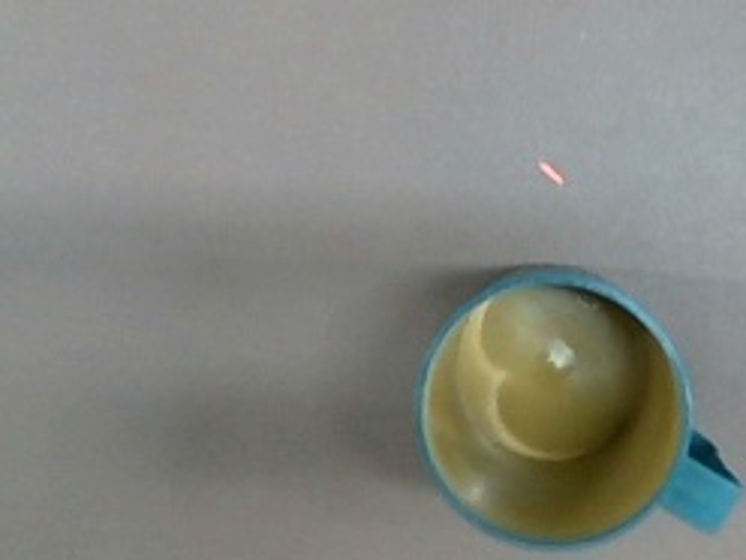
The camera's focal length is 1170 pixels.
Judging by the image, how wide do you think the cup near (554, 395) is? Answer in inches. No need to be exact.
I'd estimate 4 inches.

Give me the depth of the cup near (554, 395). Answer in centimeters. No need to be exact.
The depth is 43 centimeters.

